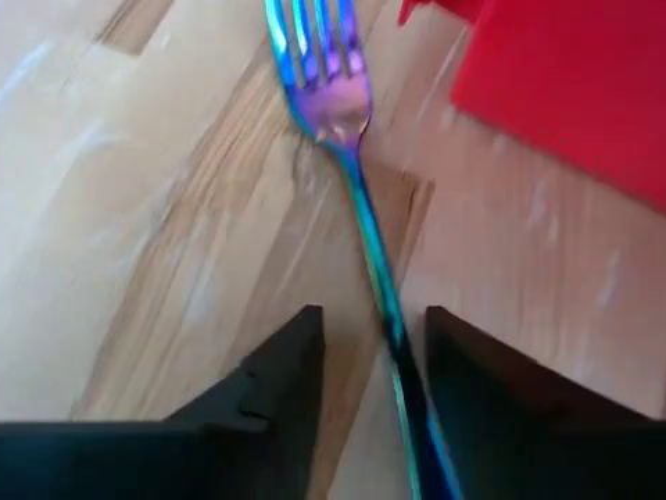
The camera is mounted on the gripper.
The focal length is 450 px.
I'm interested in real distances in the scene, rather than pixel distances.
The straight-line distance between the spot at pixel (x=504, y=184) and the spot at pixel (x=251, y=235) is 5.6 centimetres.
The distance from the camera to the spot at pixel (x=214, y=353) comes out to 8.7 centimetres.
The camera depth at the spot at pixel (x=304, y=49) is 10.2 centimetres.
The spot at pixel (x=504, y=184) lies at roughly 9.9 centimetres from the camera.
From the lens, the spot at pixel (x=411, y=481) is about 8.4 centimetres away.
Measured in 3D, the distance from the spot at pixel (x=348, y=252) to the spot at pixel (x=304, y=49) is 4.8 centimetres.
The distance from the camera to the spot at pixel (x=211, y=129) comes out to 9.7 centimetres.
